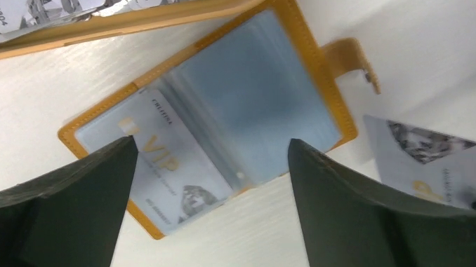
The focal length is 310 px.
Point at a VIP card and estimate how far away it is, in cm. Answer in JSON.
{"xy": [177, 172], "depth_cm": 19.4}
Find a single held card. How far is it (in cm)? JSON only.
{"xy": [437, 162], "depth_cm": 12.0}
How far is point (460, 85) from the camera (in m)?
0.192
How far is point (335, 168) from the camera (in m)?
0.101
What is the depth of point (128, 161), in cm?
13.7
